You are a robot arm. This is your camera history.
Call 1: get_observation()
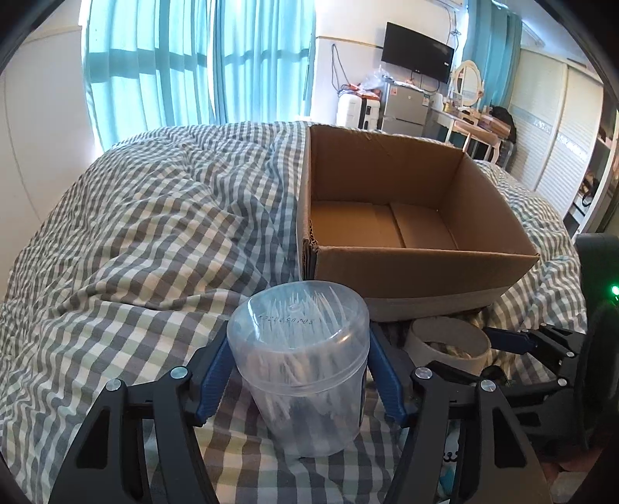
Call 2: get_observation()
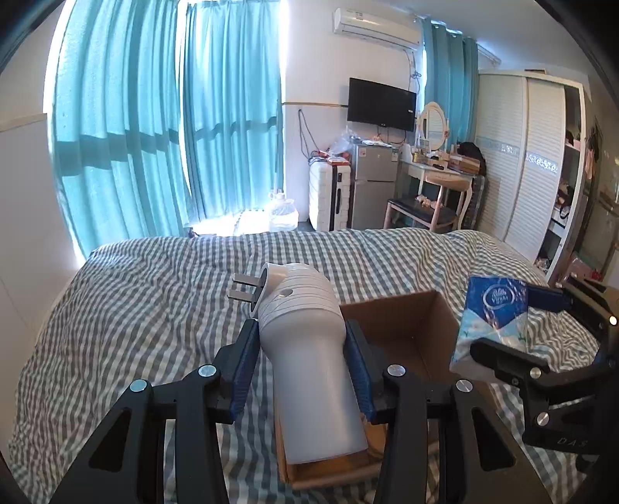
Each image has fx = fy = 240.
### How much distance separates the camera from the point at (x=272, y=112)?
1844 millimeters.

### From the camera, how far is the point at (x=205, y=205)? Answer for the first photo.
231 millimeters.

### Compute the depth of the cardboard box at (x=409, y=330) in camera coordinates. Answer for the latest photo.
322 millimeters.

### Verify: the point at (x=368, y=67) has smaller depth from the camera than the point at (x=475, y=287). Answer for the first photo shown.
No.

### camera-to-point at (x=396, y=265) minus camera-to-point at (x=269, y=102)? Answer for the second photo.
-1300 millimeters.

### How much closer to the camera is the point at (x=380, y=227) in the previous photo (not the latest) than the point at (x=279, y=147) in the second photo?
1717 millimeters.

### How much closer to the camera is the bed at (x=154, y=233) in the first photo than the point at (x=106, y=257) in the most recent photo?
335 millimeters.

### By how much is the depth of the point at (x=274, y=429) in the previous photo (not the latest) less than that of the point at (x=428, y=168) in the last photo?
1628 millimeters.

